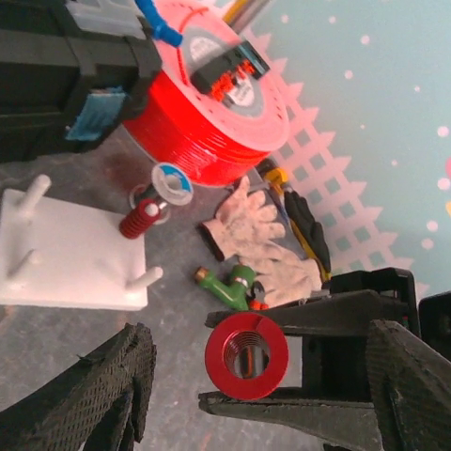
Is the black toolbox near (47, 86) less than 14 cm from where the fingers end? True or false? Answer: false
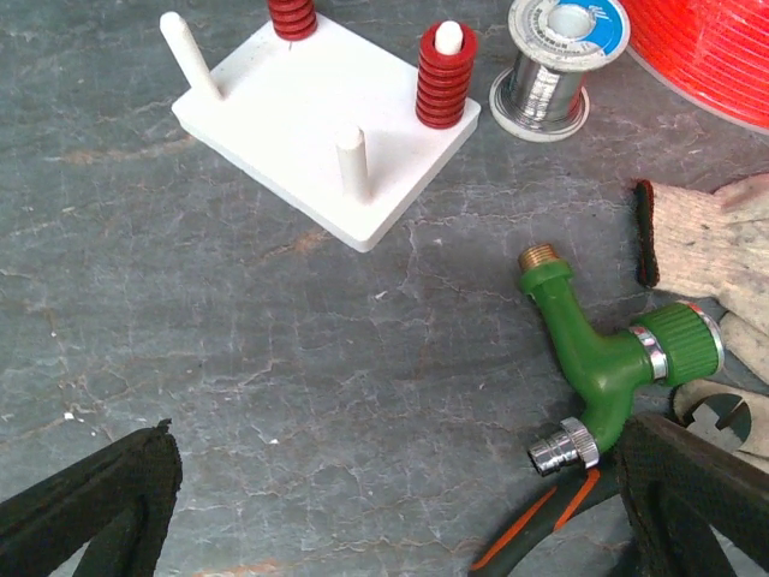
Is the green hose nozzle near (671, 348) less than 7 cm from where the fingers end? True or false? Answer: false
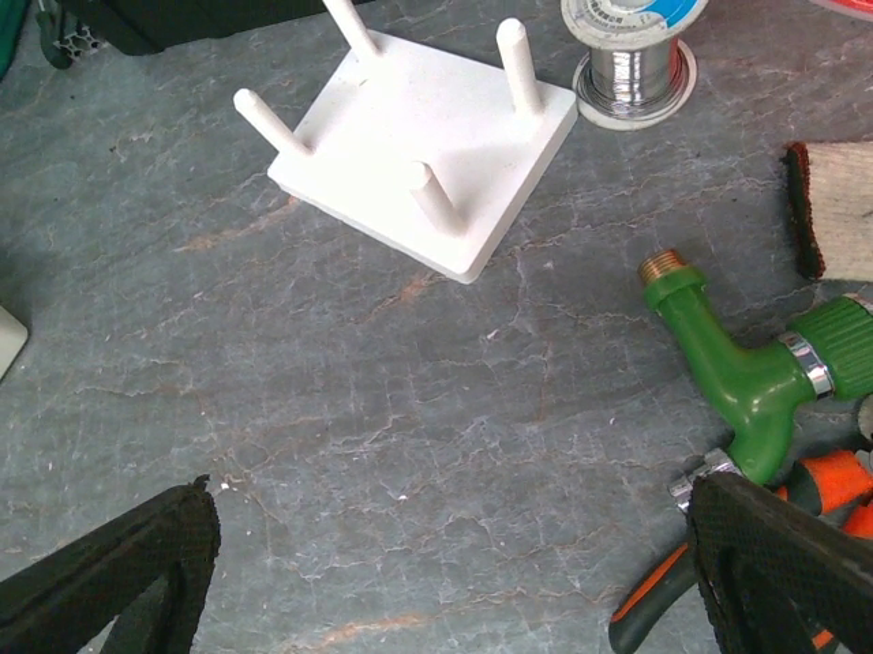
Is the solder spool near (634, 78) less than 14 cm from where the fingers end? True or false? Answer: false
